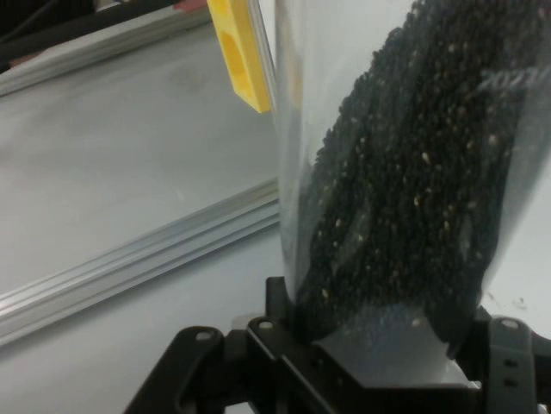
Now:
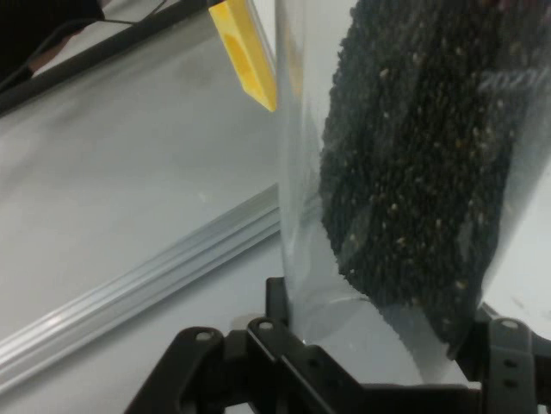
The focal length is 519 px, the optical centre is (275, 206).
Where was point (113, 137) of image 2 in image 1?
[96, 131]
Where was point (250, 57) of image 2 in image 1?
[244, 55]
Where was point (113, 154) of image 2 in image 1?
[94, 147]
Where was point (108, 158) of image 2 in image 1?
[88, 150]
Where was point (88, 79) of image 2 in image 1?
[78, 75]
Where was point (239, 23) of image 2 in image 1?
[238, 20]
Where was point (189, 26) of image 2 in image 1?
[186, 36]
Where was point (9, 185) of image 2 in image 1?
out of view
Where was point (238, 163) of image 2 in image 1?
[220, 166]
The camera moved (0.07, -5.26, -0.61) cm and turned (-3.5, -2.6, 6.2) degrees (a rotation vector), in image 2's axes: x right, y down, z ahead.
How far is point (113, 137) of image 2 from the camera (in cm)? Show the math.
In image 1: (96, 131)
Lens distortion: small
With the camera's turn undone = (96, 131) rotated by (3.5, 2.6, -6.2) degrees = (112, 118)
Parallax in y = 118 - 137 = -19 px
Pixels from centre = 118 - 206 = -88 px
Depth = (focal length * move down - pixels from centre * move ahead) / parallax = (519 * (-5.26) - (-88) * (-0.61)) / (-19) = (-2729.94 - 53.68) / (-19) = -2783.62 / (-19) = 146.5 cm
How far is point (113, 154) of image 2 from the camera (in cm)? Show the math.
In image 1: (94, 147)
Lens distortion: small
With the camera's turn undone = (94, 147) rotated by (3.5, 2.6, -6.2) degrees = (112, 134)
Parallax in y = 134 - 154 = -20 px
Pixels from centre = 134 - 206 = -72 px
Depth = (focal length * move down - pixels from centre * move ahead) / parallax = (519 * (-5.26) - (-72) * (-0.61)) / (-20) = (-2729.94 - 43.92) / (-20) = -2773.86 / (-20) = 138.7 cm
